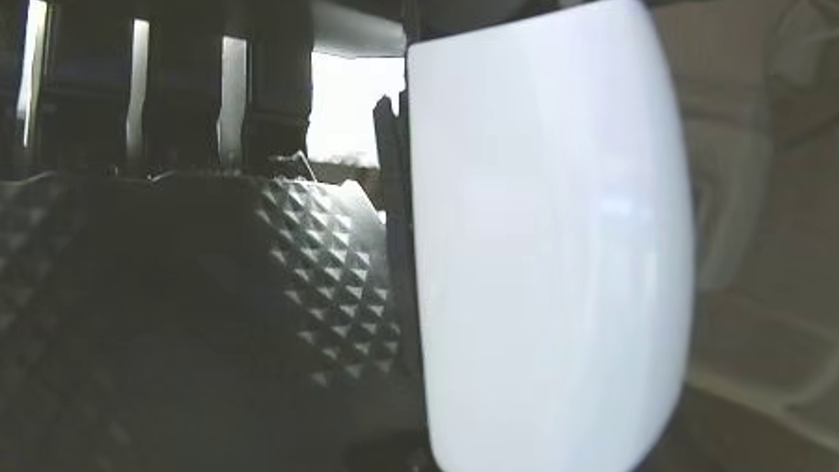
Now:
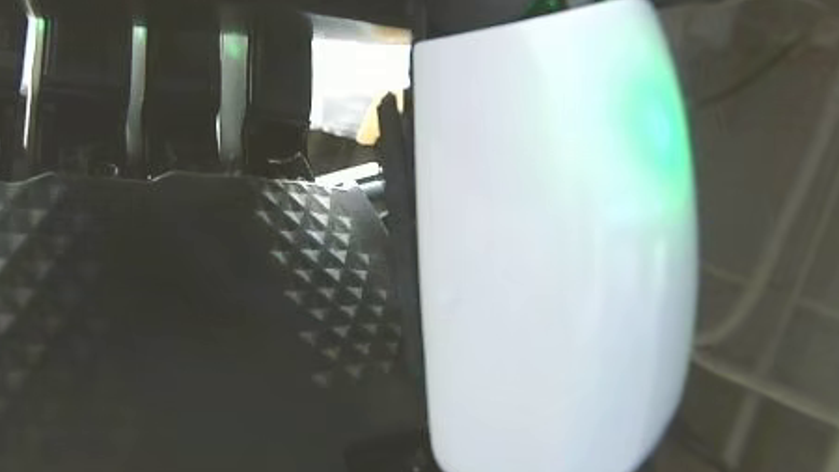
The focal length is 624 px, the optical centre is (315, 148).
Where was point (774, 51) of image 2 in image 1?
out of view
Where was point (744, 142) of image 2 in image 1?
[833, 186]
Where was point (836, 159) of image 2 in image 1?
out of view
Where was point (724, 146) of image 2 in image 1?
[810, 190]
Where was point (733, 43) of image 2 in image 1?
[817, 82]
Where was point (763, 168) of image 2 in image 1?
out of view
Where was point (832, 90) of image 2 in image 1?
out of view
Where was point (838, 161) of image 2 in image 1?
out of view
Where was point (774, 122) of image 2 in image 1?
out of view
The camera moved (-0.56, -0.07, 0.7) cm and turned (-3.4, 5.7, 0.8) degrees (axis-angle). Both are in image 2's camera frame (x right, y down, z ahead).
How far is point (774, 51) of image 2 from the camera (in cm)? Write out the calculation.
In image 1: out of view, so can't triangulate
Depth ~ 181.6 cm
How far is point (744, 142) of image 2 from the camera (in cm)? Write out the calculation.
In image 1: (833, 186)
Lens distortion: too large to triangulate
Depth ~ 183.8 cm
